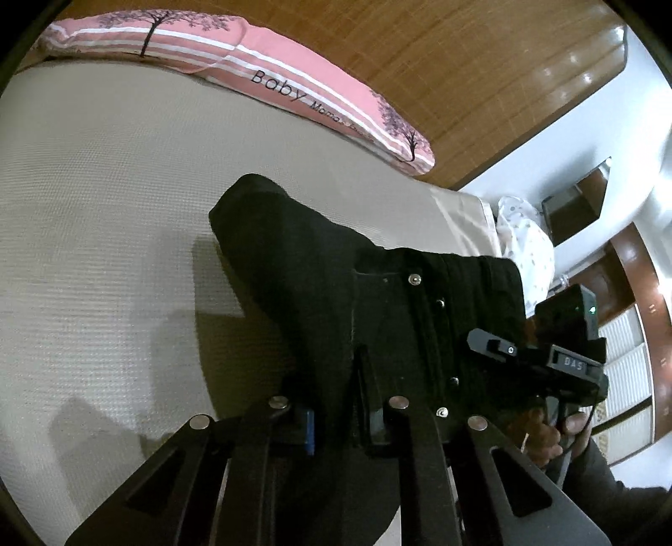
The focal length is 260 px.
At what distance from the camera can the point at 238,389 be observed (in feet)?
0.460

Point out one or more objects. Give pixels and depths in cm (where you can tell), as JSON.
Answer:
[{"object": "bed", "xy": [105, 210]}, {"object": "black pants", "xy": [336, 273], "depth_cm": 13.7}, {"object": "wooden headboard", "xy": [462, 63]}, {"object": "back pocket", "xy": [387, 328], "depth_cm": 14.7}]

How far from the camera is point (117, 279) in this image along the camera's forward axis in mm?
116

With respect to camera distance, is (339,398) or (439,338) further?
(439,338)

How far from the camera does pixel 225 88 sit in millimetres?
286

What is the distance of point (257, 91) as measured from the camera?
0.307 m

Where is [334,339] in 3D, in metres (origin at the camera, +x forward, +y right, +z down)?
(0.116, -0.001, 0.025)

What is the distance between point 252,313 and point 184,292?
0.164 feet

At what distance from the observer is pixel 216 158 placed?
0.216 meters

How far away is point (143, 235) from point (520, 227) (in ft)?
4.484

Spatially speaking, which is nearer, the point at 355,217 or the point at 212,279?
the point at 212,279

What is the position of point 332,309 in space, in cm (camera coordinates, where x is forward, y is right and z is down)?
(12.3, -0.2, 1.2)

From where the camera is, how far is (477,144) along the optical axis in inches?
27.39

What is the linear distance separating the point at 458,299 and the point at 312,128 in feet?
1.244

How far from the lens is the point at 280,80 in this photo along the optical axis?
30.3 cm

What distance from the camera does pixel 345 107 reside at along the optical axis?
386 millimetres

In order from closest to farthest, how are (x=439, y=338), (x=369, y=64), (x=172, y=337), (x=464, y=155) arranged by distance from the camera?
1. (x=172, y=337)
2. (x=439, y=338)
3. (x=369, y=64)
4. (x=464, y=155)

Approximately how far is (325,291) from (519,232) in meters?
1.256
